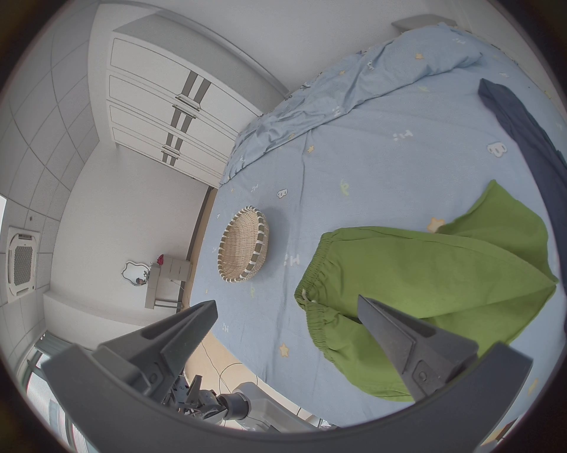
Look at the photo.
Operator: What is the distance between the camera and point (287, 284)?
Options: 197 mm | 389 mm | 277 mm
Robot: 389 mm
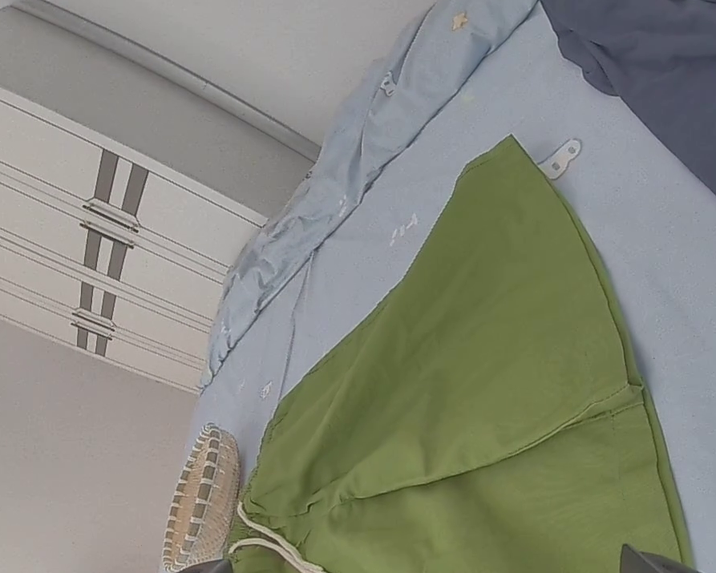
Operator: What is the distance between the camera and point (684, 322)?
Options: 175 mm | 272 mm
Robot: 175 mm
